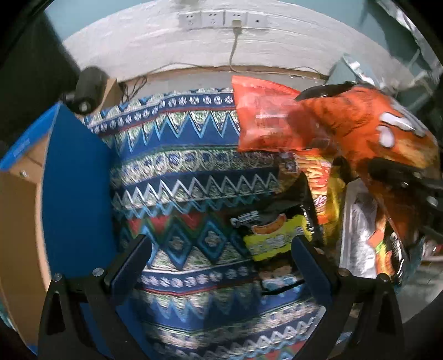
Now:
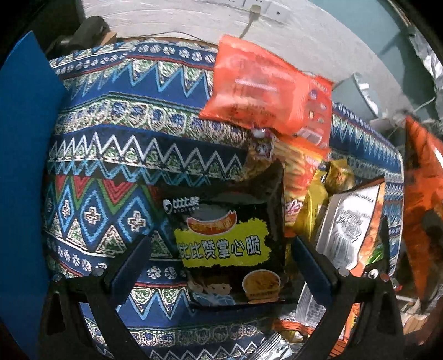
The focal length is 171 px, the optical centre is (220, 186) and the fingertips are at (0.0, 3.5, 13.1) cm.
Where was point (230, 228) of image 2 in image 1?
[282, 225]
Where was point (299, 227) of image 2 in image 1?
[328, 213]
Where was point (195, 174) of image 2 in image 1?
[246, 194]
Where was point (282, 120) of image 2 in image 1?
[297, 138]
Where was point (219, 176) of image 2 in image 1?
[263, 191]
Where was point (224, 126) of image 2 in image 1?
[256, 153]
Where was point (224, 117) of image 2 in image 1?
[255, 148]
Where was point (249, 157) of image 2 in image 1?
[281, 173]
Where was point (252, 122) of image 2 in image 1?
[277, 147]
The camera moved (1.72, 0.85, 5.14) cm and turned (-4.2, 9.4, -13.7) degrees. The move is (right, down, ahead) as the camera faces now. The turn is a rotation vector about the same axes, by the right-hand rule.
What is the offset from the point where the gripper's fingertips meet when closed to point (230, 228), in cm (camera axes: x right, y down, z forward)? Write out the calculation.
Match in image 1: (282, 225)
Lens distortion: too large to triangulate
Depth by eye ≈ 9.8 cm
Right of the camera = (x - centre x) * depth / focal length = (230 - 220) * 9.8 / 171 = 0.6 cm
Down from the camera = (y - centre y) * depth / focal length = (228 - 186) * 9.8 / 171 = 2.4 cm
Offset = (right, down, depth) - fingertips = (0.6, 2.4, 9.8) - (0.0, 3.5, 13.1) = (0.6, -1.1, -3.3) cm
Between the fingers? no
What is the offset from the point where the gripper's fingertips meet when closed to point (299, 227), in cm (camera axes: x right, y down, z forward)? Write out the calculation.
Match in image 1: (328, 213)
Lens distortion: too large to triangulate
Depth by eye ≈ 14.8 cm
Right of the camera ≈ 7.6 cm
Down from the camera ≈ 3.9 cm
Offset = (right, down, depth) - fingertips = (7.6, 3.9, 14.8) - (0.0, 3.5, 13.1) = (7.6, 0.4, 1.7) cm
Between the fingers? no
